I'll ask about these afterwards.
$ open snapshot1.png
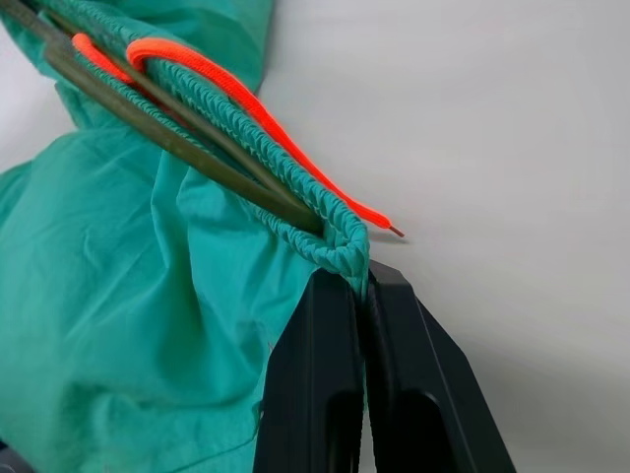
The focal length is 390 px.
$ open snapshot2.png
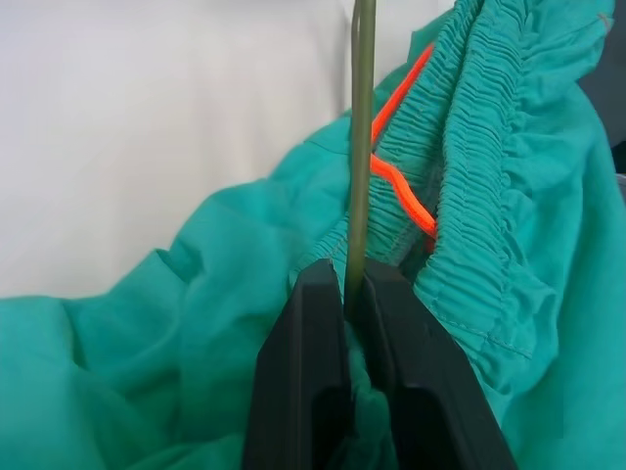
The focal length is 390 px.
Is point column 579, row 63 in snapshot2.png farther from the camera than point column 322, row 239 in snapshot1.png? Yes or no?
yes
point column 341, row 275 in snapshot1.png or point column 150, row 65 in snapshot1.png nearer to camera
point column 341, row 275 in snapshot1.png
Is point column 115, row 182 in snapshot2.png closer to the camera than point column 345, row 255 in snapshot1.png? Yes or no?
no
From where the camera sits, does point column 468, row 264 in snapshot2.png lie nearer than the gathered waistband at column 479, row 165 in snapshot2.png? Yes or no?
yes
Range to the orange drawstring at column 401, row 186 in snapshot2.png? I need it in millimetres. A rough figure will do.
112
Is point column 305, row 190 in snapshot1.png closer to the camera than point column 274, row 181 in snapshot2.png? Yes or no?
yes
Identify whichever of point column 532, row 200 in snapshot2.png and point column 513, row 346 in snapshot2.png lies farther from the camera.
point column 532, row 200 in snapshot2.png
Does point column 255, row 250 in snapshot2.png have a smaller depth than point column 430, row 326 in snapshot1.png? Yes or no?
no
